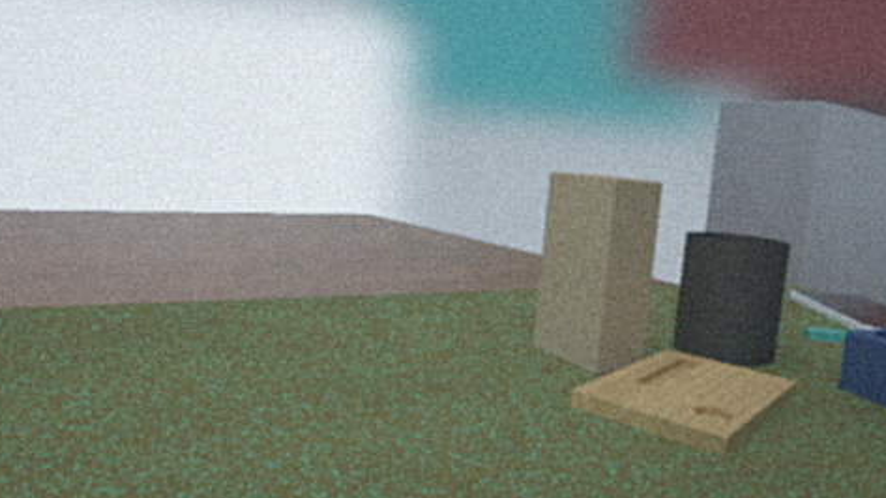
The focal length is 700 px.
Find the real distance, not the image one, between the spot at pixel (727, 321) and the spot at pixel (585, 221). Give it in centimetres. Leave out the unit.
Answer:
11
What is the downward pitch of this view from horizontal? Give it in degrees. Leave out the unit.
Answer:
8
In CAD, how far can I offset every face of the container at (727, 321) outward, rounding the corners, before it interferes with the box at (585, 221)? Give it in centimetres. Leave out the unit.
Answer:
5
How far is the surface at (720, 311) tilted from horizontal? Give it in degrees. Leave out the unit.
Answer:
90
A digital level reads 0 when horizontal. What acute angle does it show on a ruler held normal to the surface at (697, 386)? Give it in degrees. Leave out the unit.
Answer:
90
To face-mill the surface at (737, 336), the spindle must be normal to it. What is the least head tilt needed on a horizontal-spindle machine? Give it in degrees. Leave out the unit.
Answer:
0
